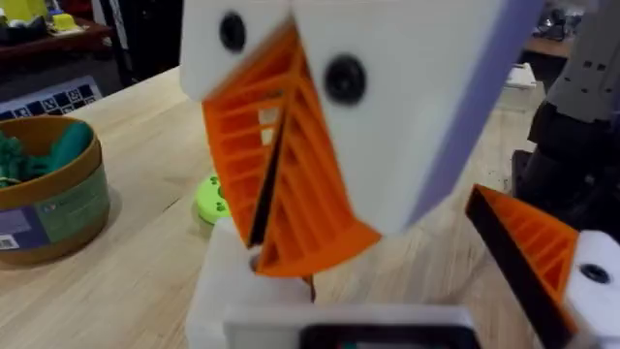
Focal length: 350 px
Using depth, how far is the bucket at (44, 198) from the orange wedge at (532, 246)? Around 36.0 cm.
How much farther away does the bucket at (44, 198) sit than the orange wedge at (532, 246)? My estimate is 18.1 cm.
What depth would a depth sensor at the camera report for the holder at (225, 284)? It's roughly 12.0 cm from the lens.
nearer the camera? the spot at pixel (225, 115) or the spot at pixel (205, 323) The spot at pixel (205, 323) is nearer.
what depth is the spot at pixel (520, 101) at Approximately 68.2 cm.
